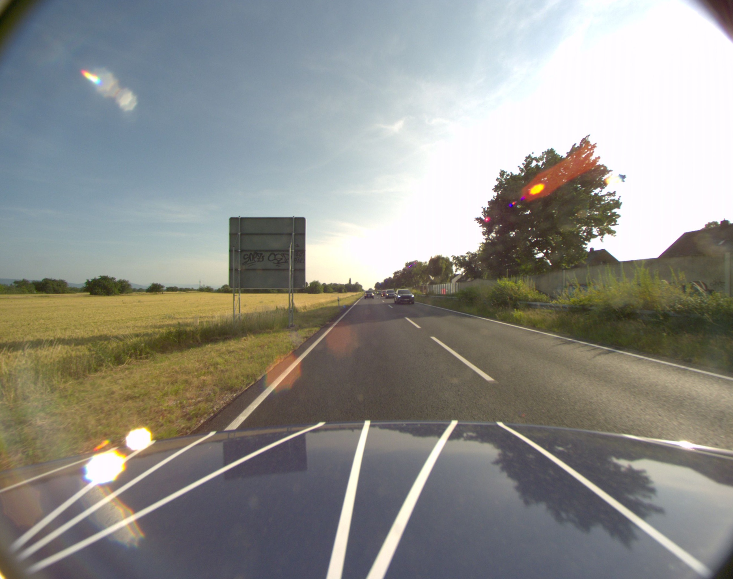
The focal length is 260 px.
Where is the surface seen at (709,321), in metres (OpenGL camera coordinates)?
(8.09, -0.70, -6.10)

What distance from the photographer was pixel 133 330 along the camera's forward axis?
12011 millimetres

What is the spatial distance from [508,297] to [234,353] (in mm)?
13880

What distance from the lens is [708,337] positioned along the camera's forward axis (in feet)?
20.0

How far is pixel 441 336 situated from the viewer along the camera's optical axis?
890cm

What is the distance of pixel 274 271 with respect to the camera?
11.7m

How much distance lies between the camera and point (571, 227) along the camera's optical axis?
35.1m

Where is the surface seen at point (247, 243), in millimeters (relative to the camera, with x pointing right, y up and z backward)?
(-5485, 2218, -11721)

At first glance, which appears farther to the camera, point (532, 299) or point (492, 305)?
point (492, 305)

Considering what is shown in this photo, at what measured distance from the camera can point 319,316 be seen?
55.2 ft

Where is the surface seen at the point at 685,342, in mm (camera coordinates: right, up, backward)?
(7813, -1226, -6342)

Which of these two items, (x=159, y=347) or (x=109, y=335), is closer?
(x=159, y=347)

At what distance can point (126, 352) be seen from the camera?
292 inches

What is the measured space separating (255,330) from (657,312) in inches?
528

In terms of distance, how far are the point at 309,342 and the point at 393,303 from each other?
810 inches

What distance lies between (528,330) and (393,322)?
5770mm

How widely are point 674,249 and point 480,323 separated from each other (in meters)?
46.0

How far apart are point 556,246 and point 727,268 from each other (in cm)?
1834

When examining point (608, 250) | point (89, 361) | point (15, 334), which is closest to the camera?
point (89, 361)

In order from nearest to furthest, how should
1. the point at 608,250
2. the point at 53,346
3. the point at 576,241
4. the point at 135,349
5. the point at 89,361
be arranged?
the point at 89,361
the point at 135,349
the point at 53,346
the point at 576,241
the point at 608,250

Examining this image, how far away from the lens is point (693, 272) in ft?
53.3

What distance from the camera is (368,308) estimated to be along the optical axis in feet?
74.1

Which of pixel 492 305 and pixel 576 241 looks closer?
pixel 492 305
